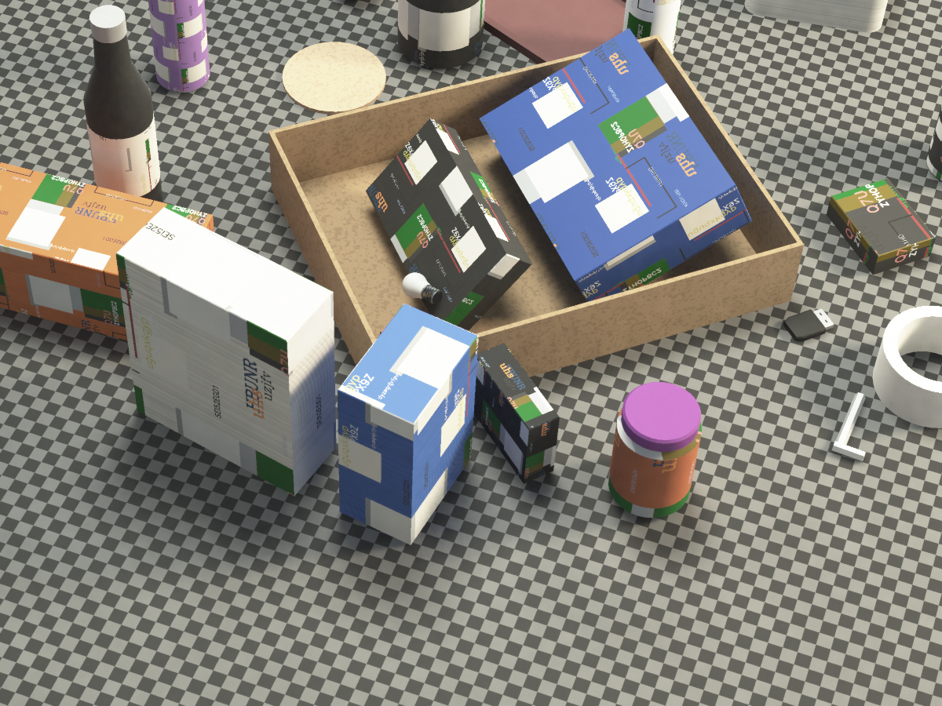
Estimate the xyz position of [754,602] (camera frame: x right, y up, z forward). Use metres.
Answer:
(0.230, -0.203, 1.659)

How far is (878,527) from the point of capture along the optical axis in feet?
5.619

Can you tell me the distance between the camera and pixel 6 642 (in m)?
1.608

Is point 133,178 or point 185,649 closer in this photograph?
point 185,649

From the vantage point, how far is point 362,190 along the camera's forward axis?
6.371 feet

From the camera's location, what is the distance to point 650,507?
1691 millimetres

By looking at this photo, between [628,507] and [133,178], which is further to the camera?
[133,178]

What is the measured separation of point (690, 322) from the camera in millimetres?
1838

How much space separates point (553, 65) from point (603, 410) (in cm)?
37.4

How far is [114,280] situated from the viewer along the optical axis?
5.756ft

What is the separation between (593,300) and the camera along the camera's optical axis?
176.5 cm

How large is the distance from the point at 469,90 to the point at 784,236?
33.4cm

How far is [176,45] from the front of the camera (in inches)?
77.61

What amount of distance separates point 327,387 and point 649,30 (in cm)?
56.6

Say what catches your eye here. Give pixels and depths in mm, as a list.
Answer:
- hex key (848, 430): 1768 mm
- jar (655, 449): 1637 mm

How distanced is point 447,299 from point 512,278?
0.201ft

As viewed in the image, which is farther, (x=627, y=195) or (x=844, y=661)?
(x=627, y=195)

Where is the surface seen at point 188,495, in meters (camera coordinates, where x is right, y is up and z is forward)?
(-0.236, -0.119, 1.707)
